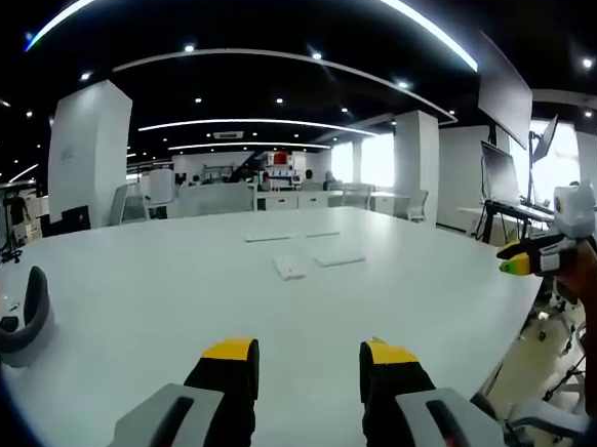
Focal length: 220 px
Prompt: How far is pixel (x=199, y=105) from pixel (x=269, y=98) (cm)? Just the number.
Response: 153.4

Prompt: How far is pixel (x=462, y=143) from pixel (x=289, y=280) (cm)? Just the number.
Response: 606.2

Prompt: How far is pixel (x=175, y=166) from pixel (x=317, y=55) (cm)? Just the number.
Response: 499.8

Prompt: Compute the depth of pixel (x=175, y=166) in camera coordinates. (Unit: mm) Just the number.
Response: 5405

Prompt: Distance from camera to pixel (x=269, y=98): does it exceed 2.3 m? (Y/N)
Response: Y.

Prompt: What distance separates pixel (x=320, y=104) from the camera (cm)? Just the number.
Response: 439.3

